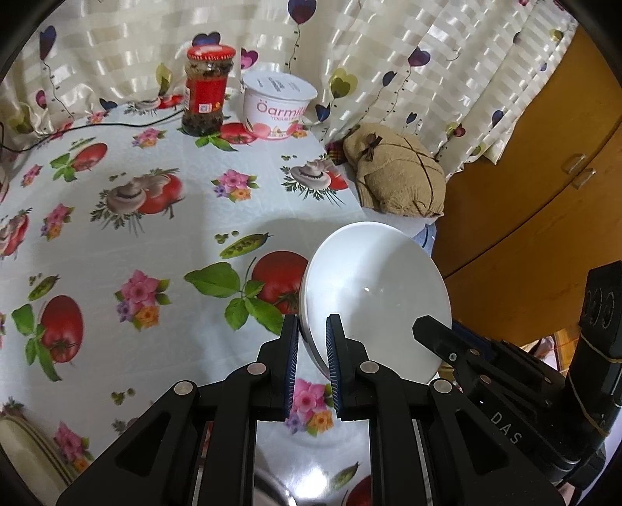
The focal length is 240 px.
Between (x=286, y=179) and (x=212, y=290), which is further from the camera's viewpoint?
(x=286, y=179)

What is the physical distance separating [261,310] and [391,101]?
24.74 inches

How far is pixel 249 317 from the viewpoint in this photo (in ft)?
0.67

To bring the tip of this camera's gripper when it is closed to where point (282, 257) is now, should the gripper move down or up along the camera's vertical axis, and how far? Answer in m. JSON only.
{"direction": "up", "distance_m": 0.038}

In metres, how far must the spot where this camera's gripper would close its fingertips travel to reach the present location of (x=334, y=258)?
0.05

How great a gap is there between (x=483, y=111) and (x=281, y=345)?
0.79 meters

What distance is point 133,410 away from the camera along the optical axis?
128mm

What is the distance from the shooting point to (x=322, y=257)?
144 mm

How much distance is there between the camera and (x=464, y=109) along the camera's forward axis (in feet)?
1.63

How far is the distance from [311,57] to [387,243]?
1.240 ft

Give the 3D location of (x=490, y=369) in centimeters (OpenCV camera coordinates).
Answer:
(9.2, 5.5, 8.6)

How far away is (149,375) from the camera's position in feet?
0.49

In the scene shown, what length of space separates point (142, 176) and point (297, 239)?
214mm

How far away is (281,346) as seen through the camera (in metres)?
0.09

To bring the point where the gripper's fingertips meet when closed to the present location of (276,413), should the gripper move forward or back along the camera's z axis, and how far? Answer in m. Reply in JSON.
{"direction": "back", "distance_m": 0.065}

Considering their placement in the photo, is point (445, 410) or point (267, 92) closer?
point (445, 410)

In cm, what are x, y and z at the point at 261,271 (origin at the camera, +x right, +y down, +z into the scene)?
(-4.6, 0.9, 22.9)

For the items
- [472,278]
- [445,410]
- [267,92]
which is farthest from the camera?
[472,278]

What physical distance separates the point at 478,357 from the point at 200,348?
20.0 centimetres

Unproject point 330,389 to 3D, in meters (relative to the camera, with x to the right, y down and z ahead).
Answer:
(0.019, 0.117, 0.195)

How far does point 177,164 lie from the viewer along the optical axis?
0.26m

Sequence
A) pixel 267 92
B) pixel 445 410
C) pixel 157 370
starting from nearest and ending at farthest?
pixel 445 410, pixel 157 370, pixel 267 92

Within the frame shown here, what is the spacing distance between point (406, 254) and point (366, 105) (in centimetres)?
46.3

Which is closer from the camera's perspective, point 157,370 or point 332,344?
point 332,344

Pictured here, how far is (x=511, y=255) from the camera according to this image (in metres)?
0.61

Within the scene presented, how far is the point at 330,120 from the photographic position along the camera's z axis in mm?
485

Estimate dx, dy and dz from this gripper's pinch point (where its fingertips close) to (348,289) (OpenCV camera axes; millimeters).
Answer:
(28, -15, 38)
